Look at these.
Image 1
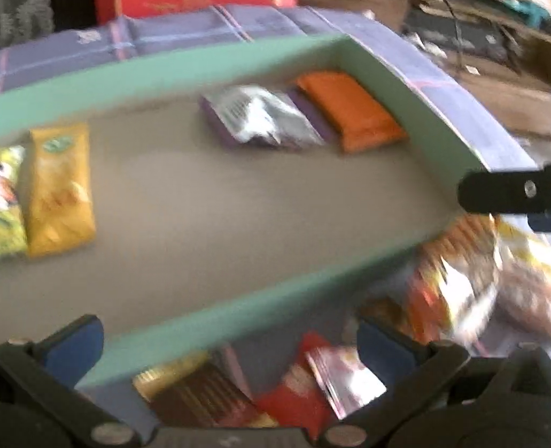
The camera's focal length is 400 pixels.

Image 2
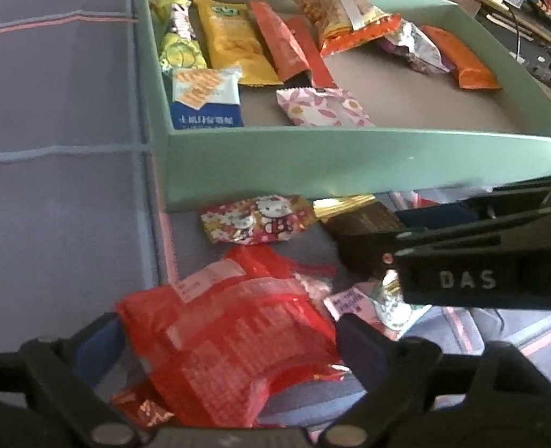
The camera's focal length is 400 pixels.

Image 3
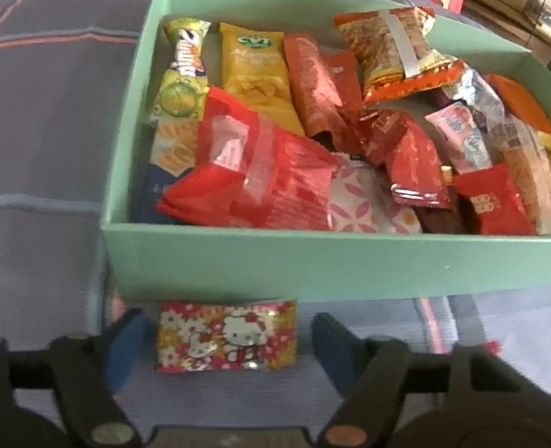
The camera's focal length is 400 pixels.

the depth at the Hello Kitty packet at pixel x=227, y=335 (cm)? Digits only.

14.9

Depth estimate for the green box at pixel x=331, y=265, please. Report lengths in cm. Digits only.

15.2

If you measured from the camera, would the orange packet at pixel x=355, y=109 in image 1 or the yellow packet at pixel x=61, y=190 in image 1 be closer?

yellow packet

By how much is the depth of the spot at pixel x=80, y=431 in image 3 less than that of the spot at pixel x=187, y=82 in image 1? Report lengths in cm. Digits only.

29.0

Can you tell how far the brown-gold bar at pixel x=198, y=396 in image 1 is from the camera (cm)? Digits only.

19.9

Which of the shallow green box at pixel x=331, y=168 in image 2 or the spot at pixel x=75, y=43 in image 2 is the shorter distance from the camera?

shallow green box at pixel x=331, y=168 in image 2

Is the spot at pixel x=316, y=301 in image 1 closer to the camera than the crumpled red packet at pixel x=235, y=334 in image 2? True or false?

false

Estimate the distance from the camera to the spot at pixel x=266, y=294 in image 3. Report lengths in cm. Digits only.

16.9

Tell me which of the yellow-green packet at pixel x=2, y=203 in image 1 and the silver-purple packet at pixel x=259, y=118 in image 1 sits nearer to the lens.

yellow-green packet

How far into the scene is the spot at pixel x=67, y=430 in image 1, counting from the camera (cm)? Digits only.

5.7

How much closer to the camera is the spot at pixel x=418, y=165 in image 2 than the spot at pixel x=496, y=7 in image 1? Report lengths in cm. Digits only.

52.5

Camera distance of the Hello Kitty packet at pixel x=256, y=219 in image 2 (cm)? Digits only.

19.8

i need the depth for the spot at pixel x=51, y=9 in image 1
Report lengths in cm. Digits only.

70.4

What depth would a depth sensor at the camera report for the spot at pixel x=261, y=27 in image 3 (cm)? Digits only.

29.8

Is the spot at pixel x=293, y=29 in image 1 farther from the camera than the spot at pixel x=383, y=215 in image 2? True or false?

true

